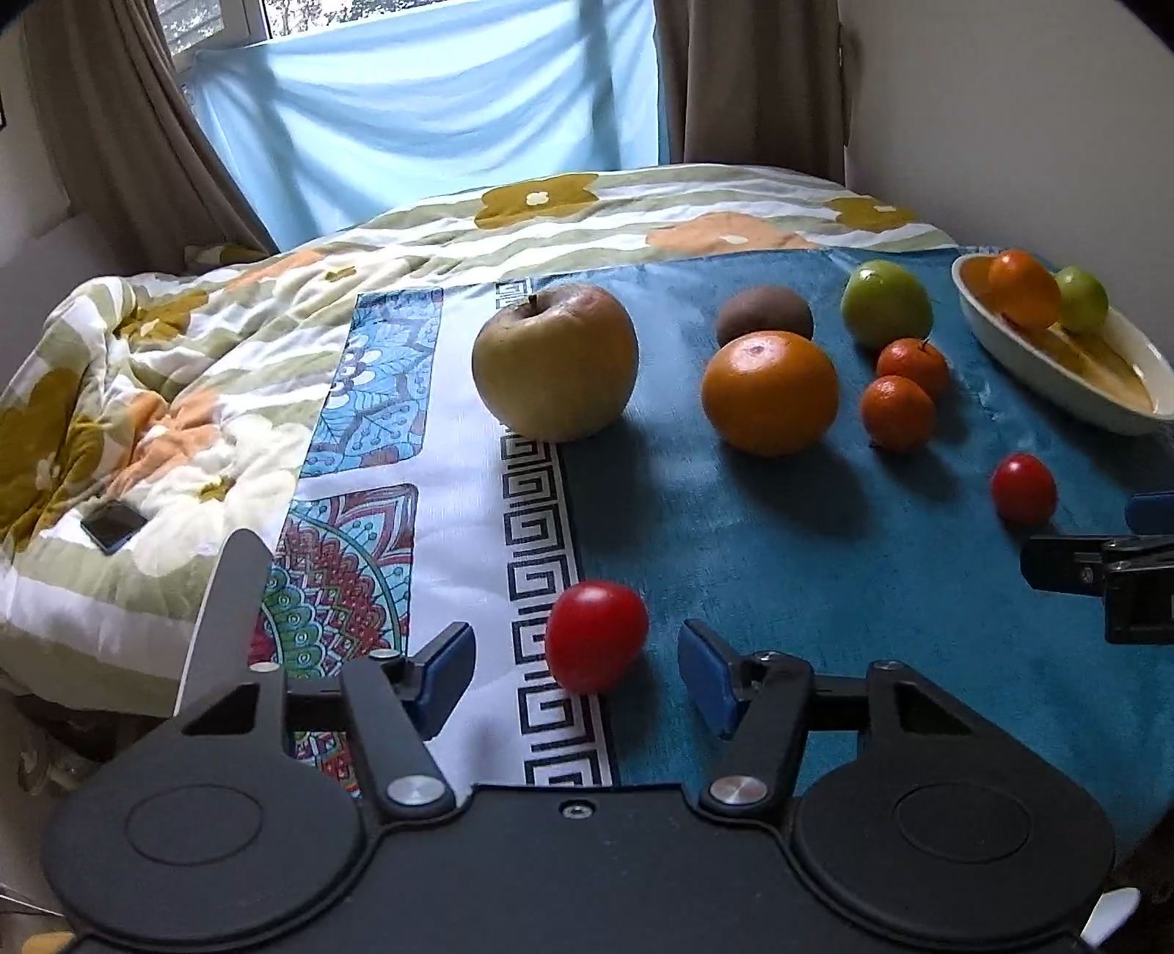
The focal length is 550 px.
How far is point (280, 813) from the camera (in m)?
0.051
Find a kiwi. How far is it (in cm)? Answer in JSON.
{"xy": [765, 315], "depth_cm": 25.4}
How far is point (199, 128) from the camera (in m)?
0.965
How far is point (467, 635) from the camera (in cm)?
13.9
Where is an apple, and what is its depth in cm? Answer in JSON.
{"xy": [555, 362], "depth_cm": 21.2}
